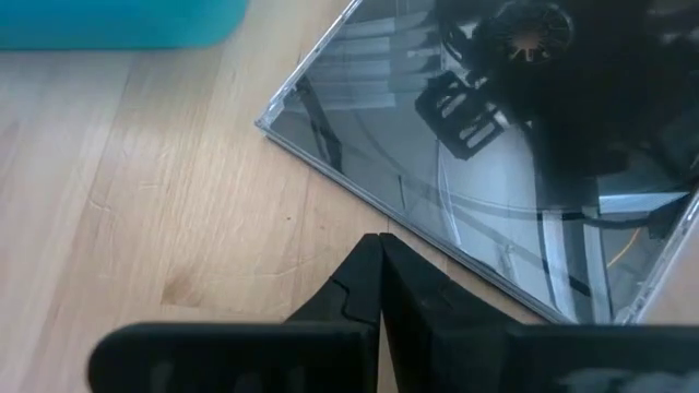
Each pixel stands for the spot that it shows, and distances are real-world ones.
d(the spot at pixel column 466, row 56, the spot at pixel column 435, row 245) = 2.5 inches
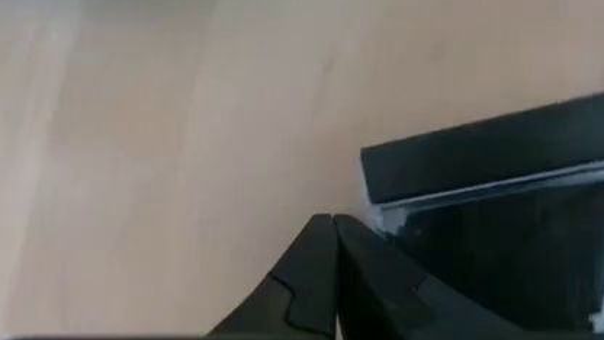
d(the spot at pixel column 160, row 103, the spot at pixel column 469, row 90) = 3.0 inches
